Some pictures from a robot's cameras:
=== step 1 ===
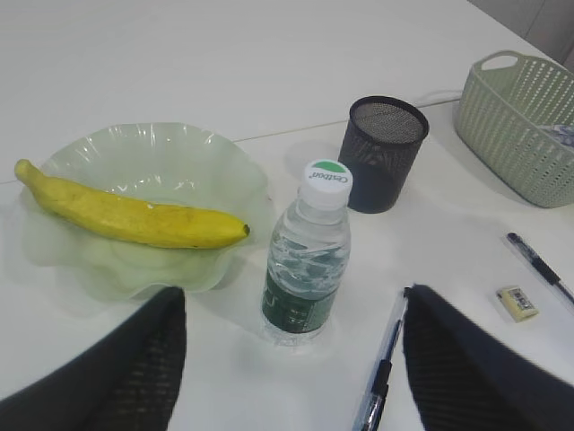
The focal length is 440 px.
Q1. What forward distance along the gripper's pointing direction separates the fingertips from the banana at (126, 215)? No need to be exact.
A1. Approximately 0.27 m.

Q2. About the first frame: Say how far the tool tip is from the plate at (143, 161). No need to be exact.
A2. Approximately 0.39 m.

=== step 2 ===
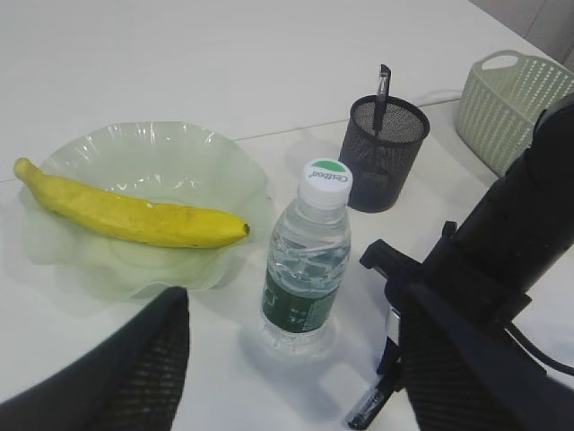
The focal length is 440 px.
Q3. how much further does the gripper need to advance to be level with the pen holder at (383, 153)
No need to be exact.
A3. Approximately 0.33 m.

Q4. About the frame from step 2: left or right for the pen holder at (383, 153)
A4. Right.

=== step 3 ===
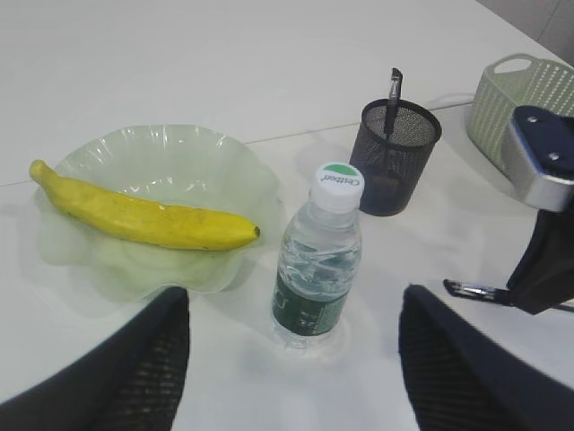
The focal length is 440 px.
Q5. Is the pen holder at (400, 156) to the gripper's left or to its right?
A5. Right.

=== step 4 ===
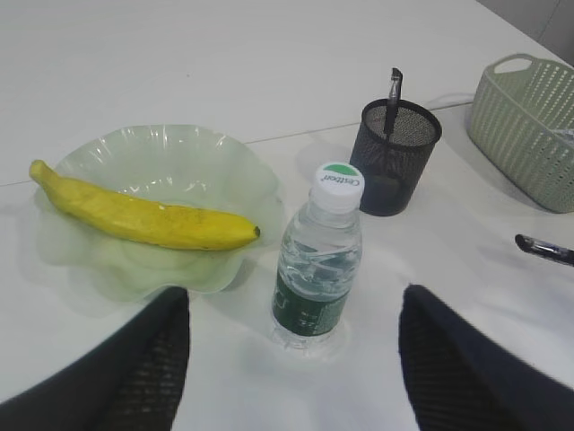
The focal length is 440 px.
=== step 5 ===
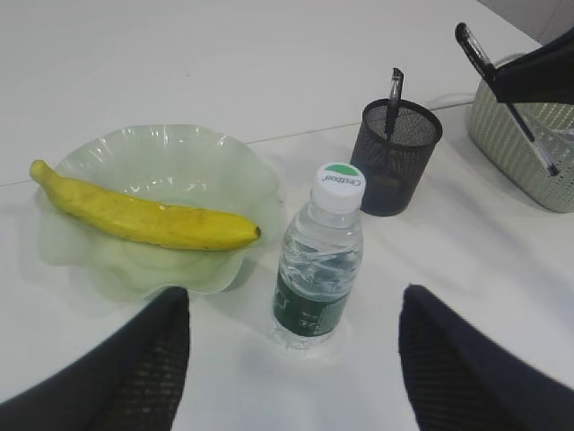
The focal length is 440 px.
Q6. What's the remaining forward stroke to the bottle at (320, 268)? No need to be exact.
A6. Approximately 0.16 m.

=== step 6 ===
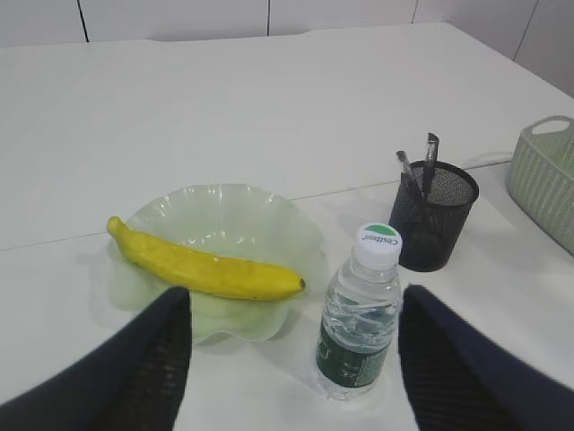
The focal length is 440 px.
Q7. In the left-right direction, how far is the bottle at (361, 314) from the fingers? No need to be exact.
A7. 0.05 m right.

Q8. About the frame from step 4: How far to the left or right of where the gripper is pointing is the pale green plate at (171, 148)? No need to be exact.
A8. 0.13 m left.

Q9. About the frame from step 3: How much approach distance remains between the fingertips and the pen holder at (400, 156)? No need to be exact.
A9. Approximately 0.33 m.

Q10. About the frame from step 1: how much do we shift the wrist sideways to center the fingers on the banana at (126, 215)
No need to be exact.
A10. 0.15 m left.

